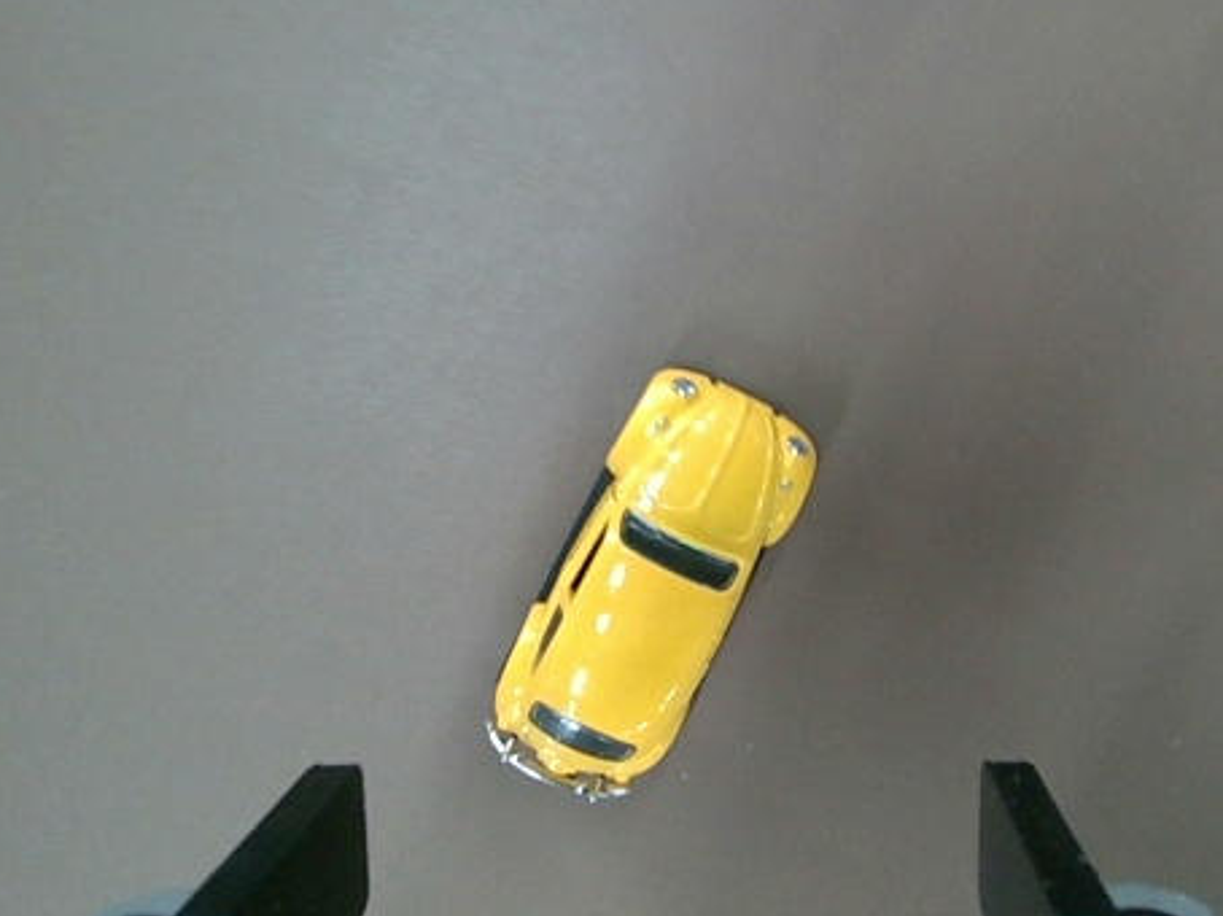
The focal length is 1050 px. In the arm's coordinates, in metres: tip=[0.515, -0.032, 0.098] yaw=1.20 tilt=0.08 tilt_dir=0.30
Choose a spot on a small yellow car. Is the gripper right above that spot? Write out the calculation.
Small yellow car: pixel (699, 491)
Spot straight below the gripper: (679, 608)
Offset right in the picture ~ 0.006 m
Offset up in the picture ~ 0.027 m
Picture right, in the arm's axes = (cos(yaw), sin(yaw)) = (cos(1.20), sin(1.20)) = (0.362, 0.932)
Picture up, in the arm's axes = (-sin(yaw), cos(yaw)) = (-0.932, 0.362)
Move = offset right * picture right + offset up * picture up = 0.006 * (0.362, 0.932) + 0.027 * (-0.932, 0.362) = (-0.023, 0.015) m
Goal = tip + move = (0.515, -0.032) + (-0.023, 0.015) = (0.492, -0.017) m
Length of the move = sqrt((-0.023)**2 + 0.015**2) = 0.027 m
Lined up (within 0.02 m)? 0.027 >= 0.02, so no
